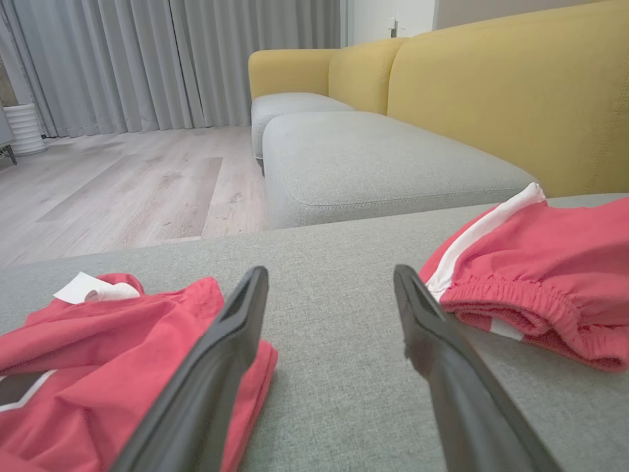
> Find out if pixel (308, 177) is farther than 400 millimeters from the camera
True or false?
True.
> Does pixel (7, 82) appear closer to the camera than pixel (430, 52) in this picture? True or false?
False.
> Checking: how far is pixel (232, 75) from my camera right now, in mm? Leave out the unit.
3150
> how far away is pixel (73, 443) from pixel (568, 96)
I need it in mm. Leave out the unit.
876
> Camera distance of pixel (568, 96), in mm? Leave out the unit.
625
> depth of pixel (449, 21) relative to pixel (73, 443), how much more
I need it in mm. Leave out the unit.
1363
